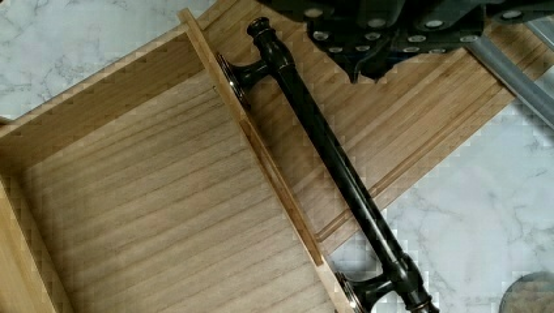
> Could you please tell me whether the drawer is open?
Yes, it is open.
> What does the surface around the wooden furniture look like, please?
White marble with grey veins
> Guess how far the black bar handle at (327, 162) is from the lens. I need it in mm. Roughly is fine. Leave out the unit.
366
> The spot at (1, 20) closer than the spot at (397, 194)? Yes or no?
no
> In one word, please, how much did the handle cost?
Unknown
